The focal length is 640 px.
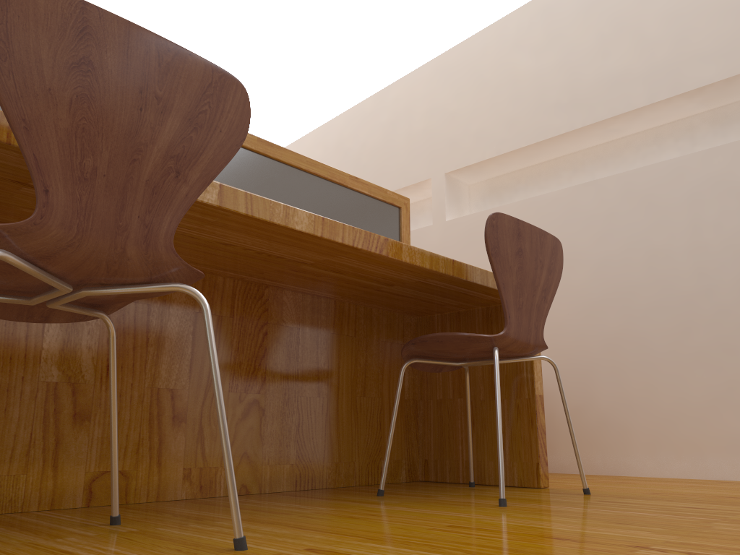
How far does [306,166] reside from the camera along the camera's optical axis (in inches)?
80.9

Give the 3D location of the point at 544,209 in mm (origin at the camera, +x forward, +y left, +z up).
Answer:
(2876, -783, 306)

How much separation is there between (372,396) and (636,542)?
1.19 m

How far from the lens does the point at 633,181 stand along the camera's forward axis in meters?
2.61

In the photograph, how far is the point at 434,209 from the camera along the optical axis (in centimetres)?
332

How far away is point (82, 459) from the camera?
1366 mm

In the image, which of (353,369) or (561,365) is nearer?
(353,369)

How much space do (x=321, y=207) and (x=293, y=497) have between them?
0.92 m

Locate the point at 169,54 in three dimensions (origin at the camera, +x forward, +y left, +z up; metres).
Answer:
(0.89, 0.28, 0.31)

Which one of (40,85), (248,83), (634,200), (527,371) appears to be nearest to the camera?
(40,85)

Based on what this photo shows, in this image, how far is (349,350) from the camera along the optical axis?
2.01 meters

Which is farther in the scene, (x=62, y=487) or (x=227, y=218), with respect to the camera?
(x=62, y=487)

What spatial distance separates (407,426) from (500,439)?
74 centimetres

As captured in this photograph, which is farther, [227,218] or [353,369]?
[353,369]

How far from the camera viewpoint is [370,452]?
78.7 inches

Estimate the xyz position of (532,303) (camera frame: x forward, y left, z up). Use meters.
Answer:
(1.67, -0.42, -0.07)

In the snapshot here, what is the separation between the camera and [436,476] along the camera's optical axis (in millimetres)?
2103

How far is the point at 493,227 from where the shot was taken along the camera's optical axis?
5.12 ft

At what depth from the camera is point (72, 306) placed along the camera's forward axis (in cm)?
100

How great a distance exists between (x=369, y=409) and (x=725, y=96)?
190 centimetres

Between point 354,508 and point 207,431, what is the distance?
18.1 inches

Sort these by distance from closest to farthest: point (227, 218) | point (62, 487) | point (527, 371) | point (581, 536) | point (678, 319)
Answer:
point (581, 536), point (227, 218), point (62, 487), point (527, 371), point (678, 319)

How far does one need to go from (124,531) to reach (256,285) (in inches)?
33.8
